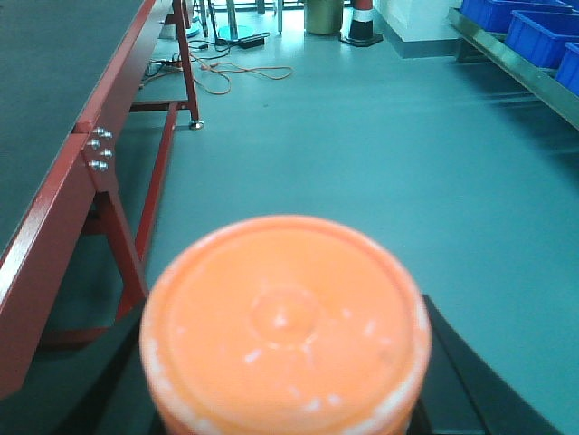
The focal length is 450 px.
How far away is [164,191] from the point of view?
1846 mm

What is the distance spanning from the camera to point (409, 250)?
1.580 metres

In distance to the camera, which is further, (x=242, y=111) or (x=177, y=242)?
(x=242, y=111)

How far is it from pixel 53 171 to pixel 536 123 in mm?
2247

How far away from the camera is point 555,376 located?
122.4cm

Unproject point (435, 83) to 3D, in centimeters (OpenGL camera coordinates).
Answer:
(89.3, 64.7, -255.4)

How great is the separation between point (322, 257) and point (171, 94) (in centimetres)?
253.9

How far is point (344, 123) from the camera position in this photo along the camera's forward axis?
7.346 ft

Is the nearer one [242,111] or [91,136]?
[91,136]

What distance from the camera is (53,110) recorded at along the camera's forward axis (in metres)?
0.839

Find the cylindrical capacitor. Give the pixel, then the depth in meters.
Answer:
(285, 322), 0.087 meters

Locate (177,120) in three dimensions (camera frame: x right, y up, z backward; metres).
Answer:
(-0.515, 0.391, -2.285)

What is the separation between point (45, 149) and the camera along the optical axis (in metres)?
0.740

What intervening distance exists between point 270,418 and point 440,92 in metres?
2.635

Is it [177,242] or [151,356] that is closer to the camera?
[151,356]

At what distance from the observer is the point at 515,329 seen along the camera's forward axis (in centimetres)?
133.6

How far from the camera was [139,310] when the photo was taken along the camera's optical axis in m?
0.106

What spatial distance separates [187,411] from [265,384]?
0.53 inches
